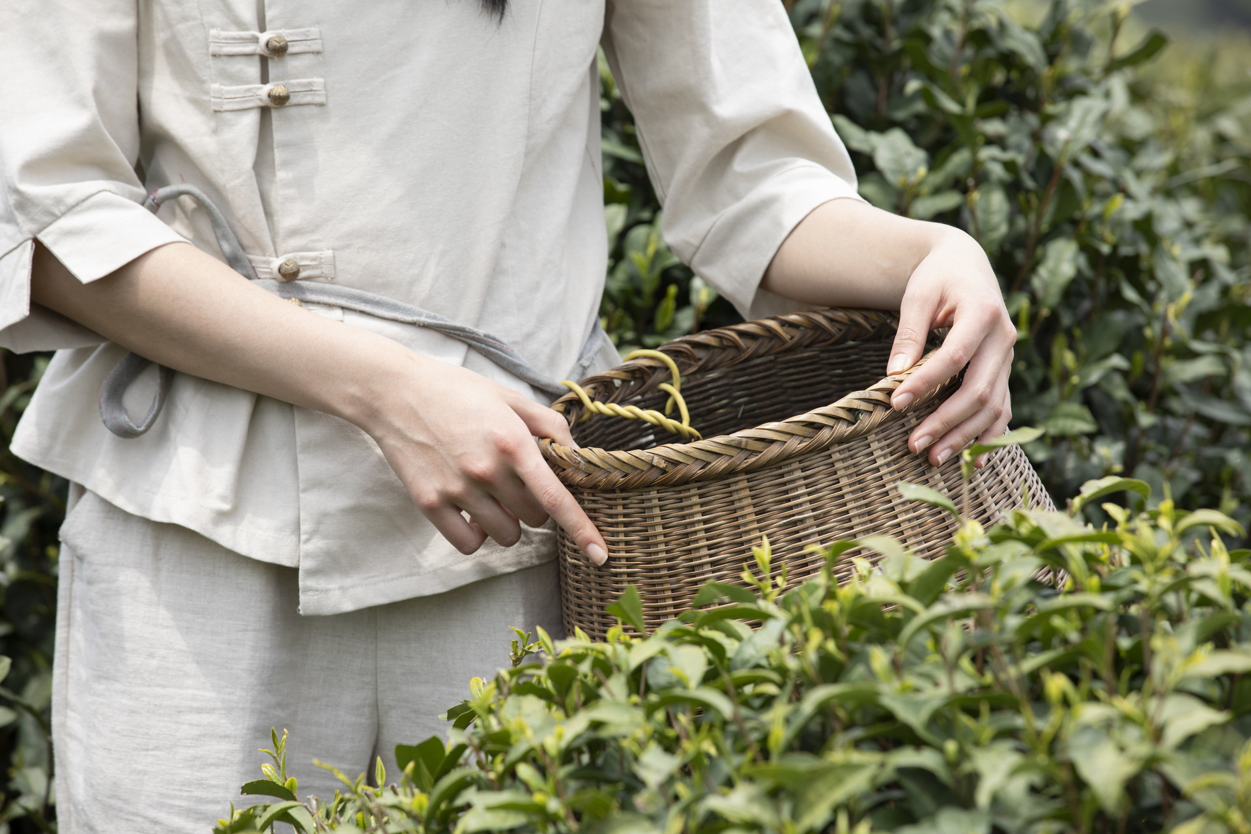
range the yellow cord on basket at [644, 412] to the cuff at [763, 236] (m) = 0.191
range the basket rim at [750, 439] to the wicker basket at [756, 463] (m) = 0.015
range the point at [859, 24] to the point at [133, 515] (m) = 0.840
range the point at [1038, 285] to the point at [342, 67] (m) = 0.677
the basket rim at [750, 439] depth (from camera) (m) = 0.828
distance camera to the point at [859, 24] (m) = 1.412
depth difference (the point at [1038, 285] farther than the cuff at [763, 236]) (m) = 0.255
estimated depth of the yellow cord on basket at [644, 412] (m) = 0.934
